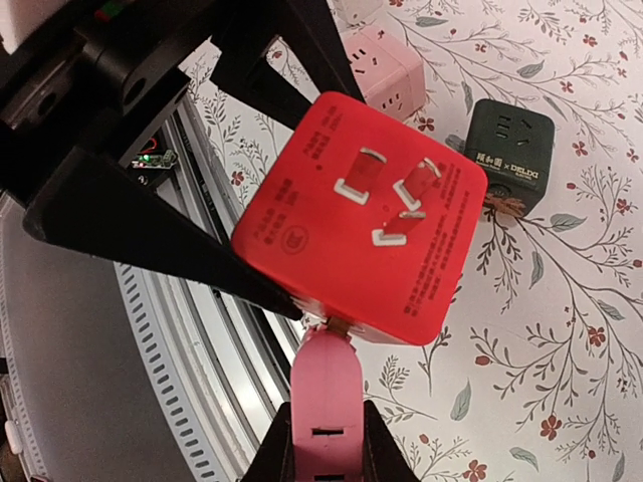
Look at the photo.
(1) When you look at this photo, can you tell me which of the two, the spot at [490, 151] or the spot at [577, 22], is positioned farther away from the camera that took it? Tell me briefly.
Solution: the spot at [577, 22]
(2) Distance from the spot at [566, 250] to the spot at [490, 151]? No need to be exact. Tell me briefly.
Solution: Straight line: 4in.
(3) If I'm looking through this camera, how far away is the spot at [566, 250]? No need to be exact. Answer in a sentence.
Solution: That's 8in.
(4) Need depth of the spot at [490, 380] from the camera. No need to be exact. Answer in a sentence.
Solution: I'd estimate 8in.
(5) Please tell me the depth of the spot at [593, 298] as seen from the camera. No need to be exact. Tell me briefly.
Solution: Around 8in.
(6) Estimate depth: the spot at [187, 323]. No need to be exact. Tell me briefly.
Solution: Close to 11in.
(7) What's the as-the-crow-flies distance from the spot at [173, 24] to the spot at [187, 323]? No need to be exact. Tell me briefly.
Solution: Somewhere around 11in.
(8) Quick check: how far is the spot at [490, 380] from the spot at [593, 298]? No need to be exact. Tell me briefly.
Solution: Around 4in, point to point.
